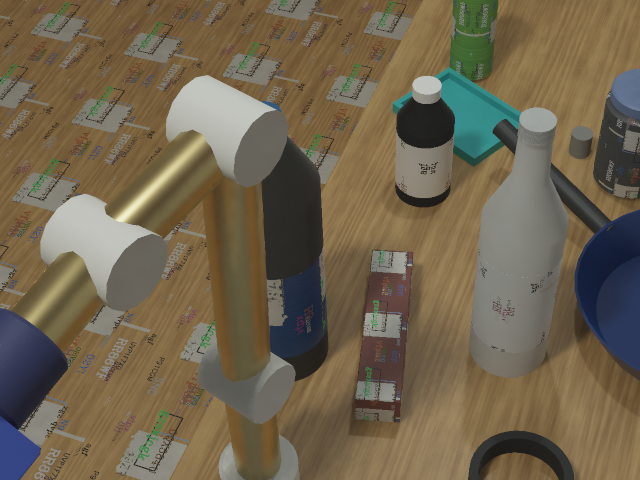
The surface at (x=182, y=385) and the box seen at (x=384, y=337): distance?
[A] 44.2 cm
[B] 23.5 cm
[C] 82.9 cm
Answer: [C] 82.9 cm
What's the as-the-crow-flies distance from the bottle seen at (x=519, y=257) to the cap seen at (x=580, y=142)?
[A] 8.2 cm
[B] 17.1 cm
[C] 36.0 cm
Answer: [C] 36.0 cm
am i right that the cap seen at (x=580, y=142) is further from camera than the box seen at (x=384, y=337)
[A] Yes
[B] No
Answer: [A] Yes
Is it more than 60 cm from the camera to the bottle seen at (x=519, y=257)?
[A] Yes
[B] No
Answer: [A] Yes
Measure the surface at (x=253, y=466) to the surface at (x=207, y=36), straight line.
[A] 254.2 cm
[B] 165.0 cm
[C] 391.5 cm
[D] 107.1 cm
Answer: [B] 165.0 cm
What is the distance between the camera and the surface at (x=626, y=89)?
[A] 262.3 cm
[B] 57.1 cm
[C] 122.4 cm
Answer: [C] 122.4 cm
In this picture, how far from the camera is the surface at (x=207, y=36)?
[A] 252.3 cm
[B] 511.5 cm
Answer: [A] 252.3 cm
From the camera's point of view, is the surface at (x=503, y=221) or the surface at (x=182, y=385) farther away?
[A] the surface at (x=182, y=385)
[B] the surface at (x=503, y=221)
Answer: [A] the surface at (x=182, y=385)
